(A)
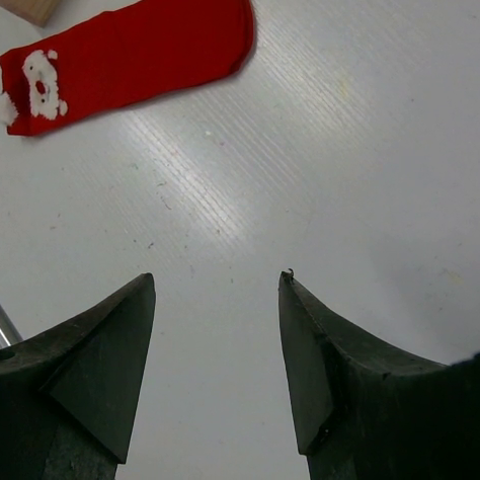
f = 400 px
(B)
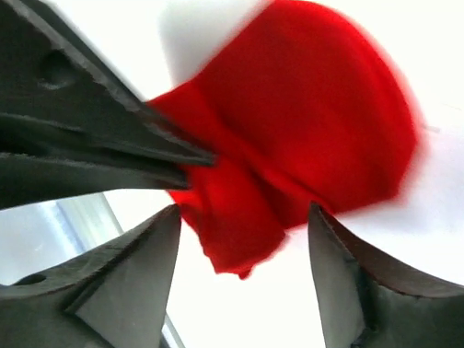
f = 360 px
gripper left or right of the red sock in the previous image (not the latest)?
right
